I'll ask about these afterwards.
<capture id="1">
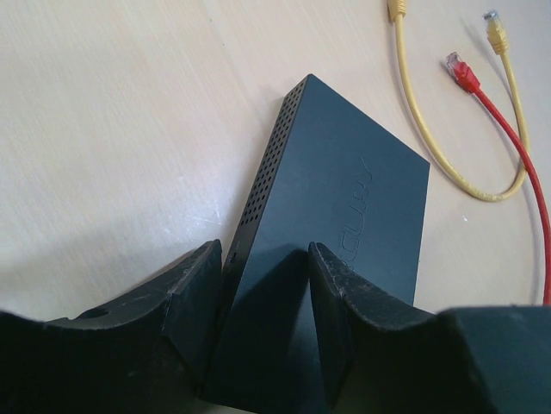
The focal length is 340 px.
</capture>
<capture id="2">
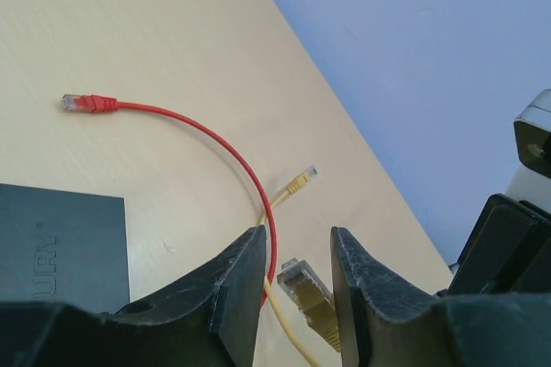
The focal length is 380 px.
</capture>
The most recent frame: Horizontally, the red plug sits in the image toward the left.
